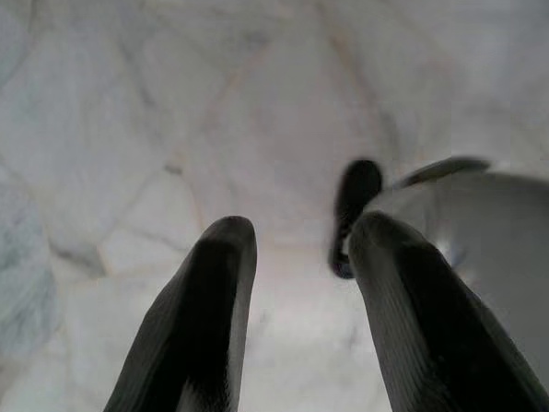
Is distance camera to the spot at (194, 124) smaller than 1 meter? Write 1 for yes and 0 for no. 1
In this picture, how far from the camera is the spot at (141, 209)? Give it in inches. 26.9
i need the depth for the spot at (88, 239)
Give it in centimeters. 69.8
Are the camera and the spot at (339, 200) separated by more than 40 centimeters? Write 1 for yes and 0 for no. 1
